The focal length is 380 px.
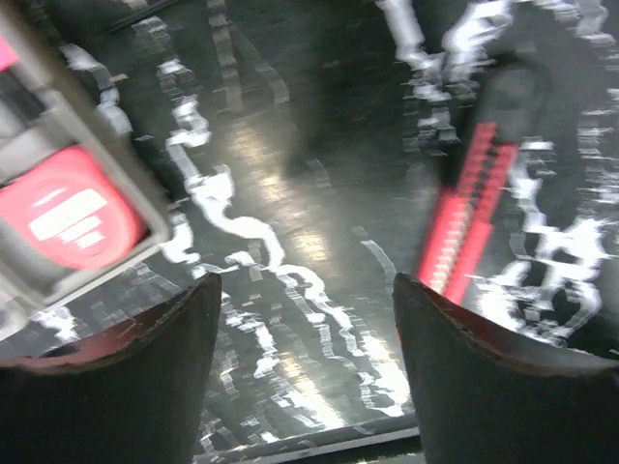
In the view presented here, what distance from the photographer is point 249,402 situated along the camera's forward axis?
28.3cm

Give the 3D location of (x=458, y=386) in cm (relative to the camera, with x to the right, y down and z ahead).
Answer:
(3.3, 3.4, 8.5)

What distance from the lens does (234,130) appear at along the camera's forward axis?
18.4 centimetres

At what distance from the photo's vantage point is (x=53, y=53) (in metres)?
0.174

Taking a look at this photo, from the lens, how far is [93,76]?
0.181 meters

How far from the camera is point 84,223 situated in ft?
0.617

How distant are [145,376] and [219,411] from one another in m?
0.240

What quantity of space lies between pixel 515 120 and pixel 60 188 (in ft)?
0.673

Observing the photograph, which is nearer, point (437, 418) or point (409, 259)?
point (437, 418)

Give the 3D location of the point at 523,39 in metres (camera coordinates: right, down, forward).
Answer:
(0.084, -0.079, 0.149)

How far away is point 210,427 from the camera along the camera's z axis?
305 millimetres

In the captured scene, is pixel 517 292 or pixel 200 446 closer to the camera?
pixel 517 292

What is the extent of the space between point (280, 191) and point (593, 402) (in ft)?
0.534

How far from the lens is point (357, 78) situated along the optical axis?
0.165m

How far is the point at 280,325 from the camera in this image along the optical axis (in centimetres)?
24.1

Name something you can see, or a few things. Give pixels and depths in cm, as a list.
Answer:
- red knife (473,217): 17.5 cm
- red tape measure (71,218): 18.8 cm

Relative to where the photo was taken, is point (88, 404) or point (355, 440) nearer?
point (88, 404)

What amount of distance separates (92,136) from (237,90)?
0.069 metres
